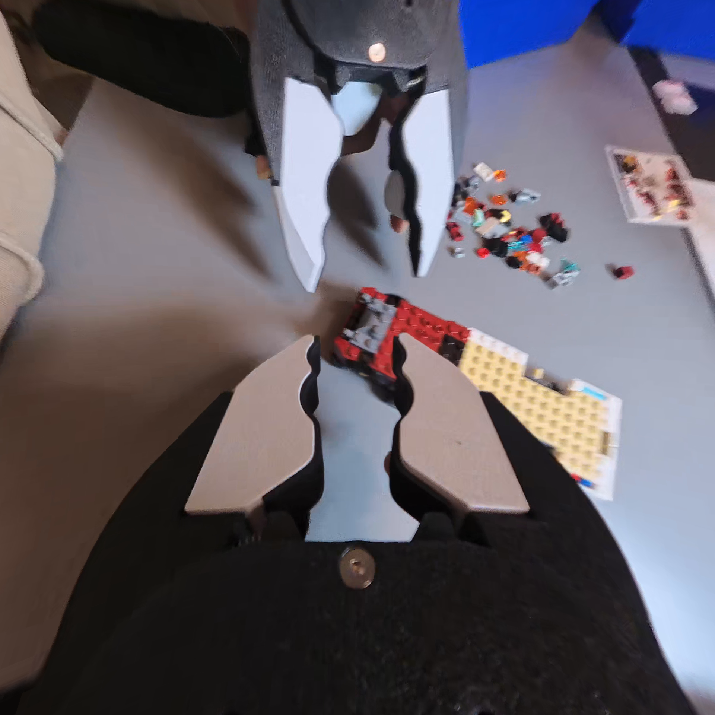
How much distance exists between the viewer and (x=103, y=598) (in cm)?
4.9

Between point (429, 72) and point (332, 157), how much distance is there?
62mm

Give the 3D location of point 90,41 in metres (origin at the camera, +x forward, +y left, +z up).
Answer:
(0.226, 0.201, 0.237)

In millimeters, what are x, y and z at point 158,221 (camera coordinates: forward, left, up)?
(201, 134, 91)

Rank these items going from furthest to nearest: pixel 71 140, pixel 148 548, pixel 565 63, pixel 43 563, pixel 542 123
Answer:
1. pixel 565 63
2. pixel 542 123
3. pixel 71 140
4. pixel 43 563
5. pixel 148 548

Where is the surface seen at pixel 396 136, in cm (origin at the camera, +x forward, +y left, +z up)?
(15.4, -2.0, 11.4)

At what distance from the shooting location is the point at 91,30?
226 mm

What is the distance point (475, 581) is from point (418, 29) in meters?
0.197

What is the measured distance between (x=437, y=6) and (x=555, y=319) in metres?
0.195

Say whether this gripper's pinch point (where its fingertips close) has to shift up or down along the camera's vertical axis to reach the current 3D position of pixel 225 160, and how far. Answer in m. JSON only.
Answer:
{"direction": "up", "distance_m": 0.141}

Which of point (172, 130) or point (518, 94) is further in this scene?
point (518, 94)

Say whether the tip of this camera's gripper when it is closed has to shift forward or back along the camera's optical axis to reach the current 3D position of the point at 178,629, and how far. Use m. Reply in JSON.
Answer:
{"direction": "back", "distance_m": 0.101}

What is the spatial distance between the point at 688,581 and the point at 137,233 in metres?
0.406

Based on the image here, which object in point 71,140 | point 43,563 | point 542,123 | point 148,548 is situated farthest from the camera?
point 542,123

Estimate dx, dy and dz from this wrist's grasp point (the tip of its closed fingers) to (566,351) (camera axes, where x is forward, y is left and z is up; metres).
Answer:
(0.076, -0.154, -0.004)

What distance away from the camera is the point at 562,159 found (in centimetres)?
29.2

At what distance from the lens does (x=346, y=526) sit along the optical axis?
161 millimetres

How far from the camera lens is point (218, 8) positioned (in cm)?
23.7

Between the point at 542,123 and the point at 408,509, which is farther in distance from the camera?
the point at 542,123

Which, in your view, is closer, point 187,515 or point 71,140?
point 187,515

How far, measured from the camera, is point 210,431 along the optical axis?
0.080m

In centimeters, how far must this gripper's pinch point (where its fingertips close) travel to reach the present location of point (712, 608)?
26.6

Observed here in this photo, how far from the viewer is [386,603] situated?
4.5cm

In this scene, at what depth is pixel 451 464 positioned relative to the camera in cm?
7.1

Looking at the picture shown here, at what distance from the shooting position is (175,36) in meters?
0.232

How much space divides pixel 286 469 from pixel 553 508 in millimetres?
57

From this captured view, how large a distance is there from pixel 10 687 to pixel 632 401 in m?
0.366
